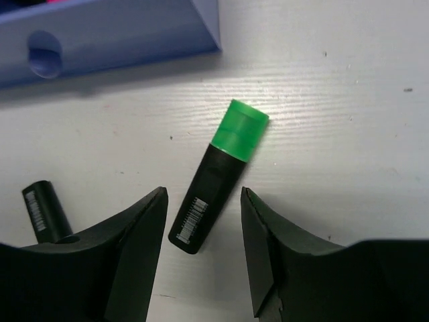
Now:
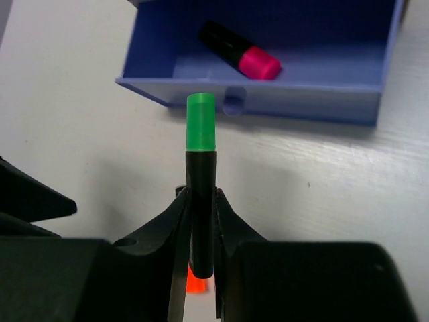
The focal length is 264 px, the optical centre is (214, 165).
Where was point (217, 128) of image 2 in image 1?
[54, 102]
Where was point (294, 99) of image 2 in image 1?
[106, 31]
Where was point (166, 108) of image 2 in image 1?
out of view
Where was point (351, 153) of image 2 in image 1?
[205, 89]
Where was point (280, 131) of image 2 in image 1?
[125, 84]
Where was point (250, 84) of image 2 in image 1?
[28, 15]
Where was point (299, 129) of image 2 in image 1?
[144, 77]
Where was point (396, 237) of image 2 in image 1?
[269, 166]
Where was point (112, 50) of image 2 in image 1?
out of view
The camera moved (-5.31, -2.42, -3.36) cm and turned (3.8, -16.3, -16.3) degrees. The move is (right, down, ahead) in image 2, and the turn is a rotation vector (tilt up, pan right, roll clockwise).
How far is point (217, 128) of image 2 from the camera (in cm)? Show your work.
Match in image 1: (54, 102)
Lens distortion: small
Without the rotation = (54, 102) rotated by (-3.8, 16.3, 16.3) degrees = (162, 99)
Parallax in x = 162 - 217 = -55 px
Pixels from centre = 162 - 214 = -52 px
Depth = (focal length * move right - pixels from centre * move ahead) / parallax = (264 * (-5.31) - (-52) * (-3.36)) / (-55) = (-1401.84 - 174.72) / (-55) = -1576.56 / (-55) = 28.7 cm
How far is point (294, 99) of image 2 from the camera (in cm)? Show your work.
Match in image 1: (106, 31)
Lens distortion: small
Without the rotation = (106, 31) rotated by (-3.8, 16.3, 16.3) degrees = (223, 46)
Parallax in x = 223 - 294 = -71 px
Pixels from centre = 223 - 214 = 9 px
Depth = (focal length * move right - pixels from centre * move ahead) / parallax = (264 * (-5.31) - 9 * (-3.36)) / (-71) = (-1401.84 - (-30.24)) / (-71) = -1371.6 / (-71) = 19.3 cm
